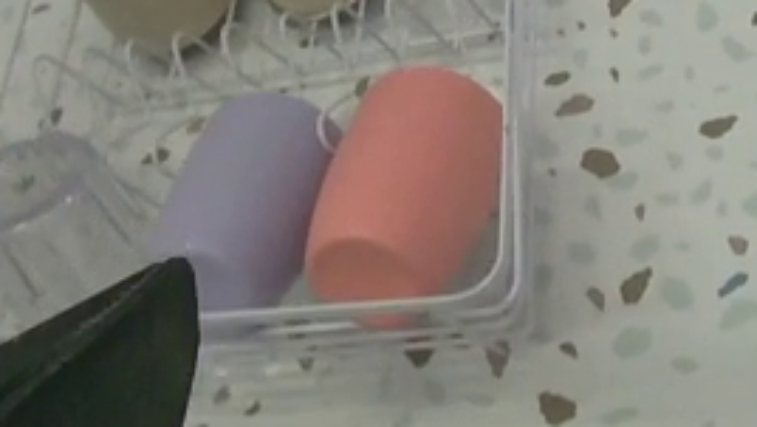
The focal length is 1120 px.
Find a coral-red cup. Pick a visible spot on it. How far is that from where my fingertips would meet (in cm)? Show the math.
Where the fingertips would meet: pixel (514, 289), depth ≈ 14.9 cm
Coral-red cup: pixel (405, 207), depth ≈ 44.4 cm
Ahead = object depth - fingertip depth = 44.4 - 14.9 = 29.5 cm
Right of the fingertips ≈ -4.6 cm
Down from the fingertips ≈ 0.3 cm
Total distance = √(ahead² + right² + down²) = √(29.5² + (-4.6)² + 0.3²) = 29.9 cm
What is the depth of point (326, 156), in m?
0.517
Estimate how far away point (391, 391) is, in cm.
54.4
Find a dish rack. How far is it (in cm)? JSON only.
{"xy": [35, 66], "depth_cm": 72.0}
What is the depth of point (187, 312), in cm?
14.7
